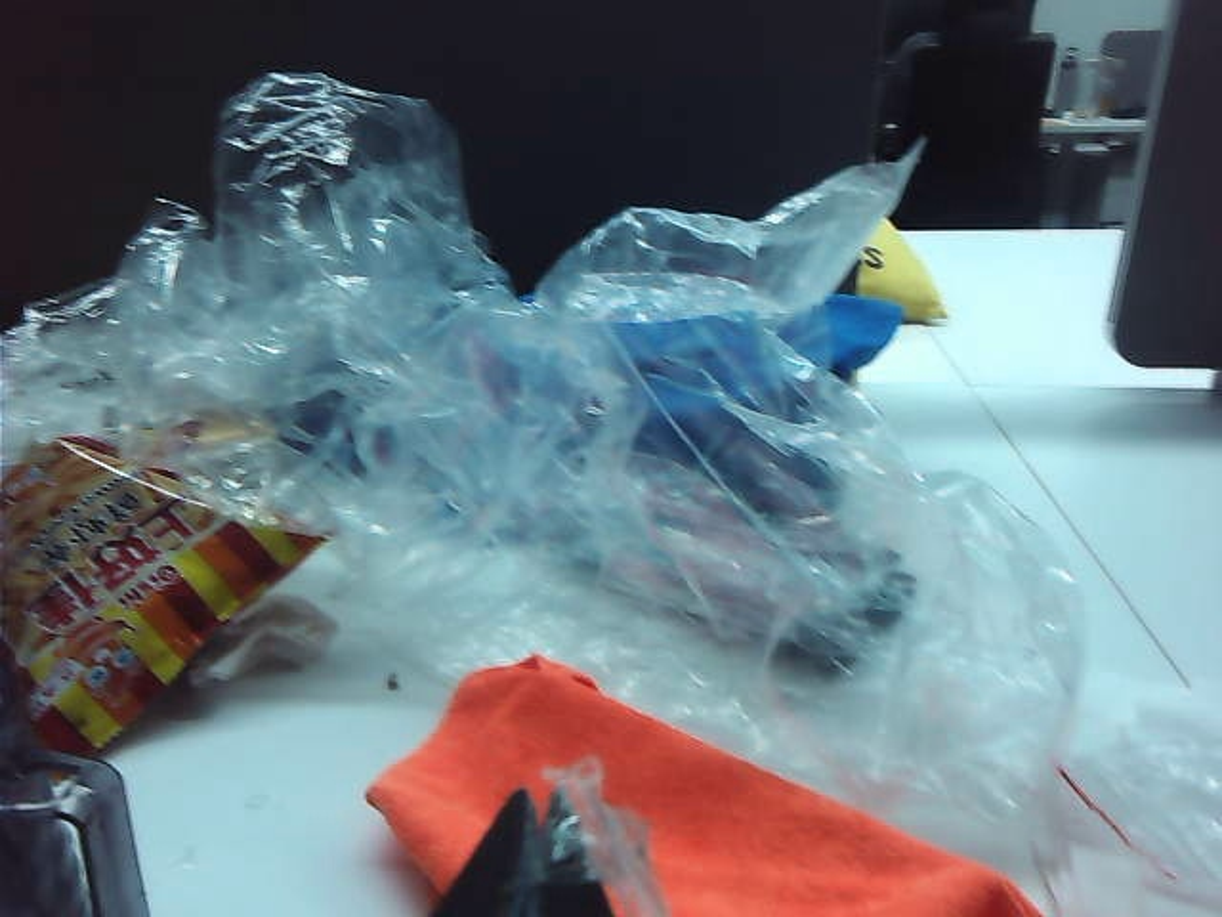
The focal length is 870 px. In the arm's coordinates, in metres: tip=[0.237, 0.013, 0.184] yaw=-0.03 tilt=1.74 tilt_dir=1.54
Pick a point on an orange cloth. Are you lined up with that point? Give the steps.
Orange cloth: pixel (705, 812)
Where the gripper would land if lowered vertically: below the picture
Error right in the picture ~ 0.029 m
Error up in the picture ~ 0.159 m
Picture right, in the arm's axes = (cos(yaw), sin(yaw)) = (cos(-0.03), sin(-0.03)) = (1.000, -0.030)
Picture up, in the arm's axes = (-sin(yaw), cos(yaw)) = (0.030, 1.000)
Move = error right * picture right + error up * picture up = 0.029 * (1.000, -0.030) + 0.159 * (0.030, 1.000) = (0.034, 0.158) m
Target = tip + move = (0.237, 0.013) + (0.034, 0.158) = (0.271, 0.171) m
Length of the move = sqrt(0.034**2 + 0.158**2) = 0.162 m
Lined up (within 0.02 m)? 0.162 >= 0.02, so no
